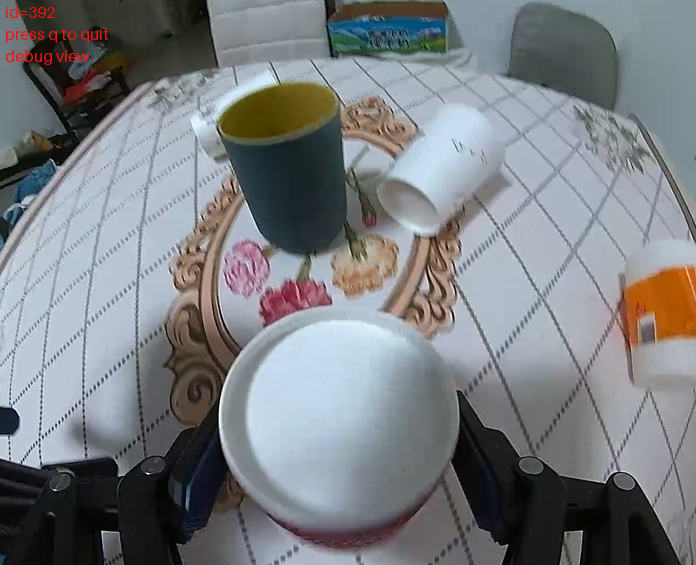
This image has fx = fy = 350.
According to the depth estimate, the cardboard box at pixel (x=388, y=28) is eight hundred thirty-six millimetres from the camera.
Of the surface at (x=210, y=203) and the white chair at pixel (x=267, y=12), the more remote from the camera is the white chair at pixel (x=267, y=12).
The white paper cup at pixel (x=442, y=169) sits two hundred thirty-two millimetres from the camera.
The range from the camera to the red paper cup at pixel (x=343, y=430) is eighty-four millimetres.
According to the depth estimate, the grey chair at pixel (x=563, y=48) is seven hundred forty-five millimetres from the camera.
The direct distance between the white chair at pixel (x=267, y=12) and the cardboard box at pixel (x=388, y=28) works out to three hundred sixty-one millimetres.
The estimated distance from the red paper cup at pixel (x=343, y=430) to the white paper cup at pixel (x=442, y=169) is two hundred two millimetres.
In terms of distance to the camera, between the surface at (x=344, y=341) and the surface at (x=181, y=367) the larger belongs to the surface at (x=181, y=367).
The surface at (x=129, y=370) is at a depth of two hundred eighteen millimetres.
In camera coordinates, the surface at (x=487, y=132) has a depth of two hundred forty millimetres.
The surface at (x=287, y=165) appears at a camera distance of one hundred eighty-three millimetres.
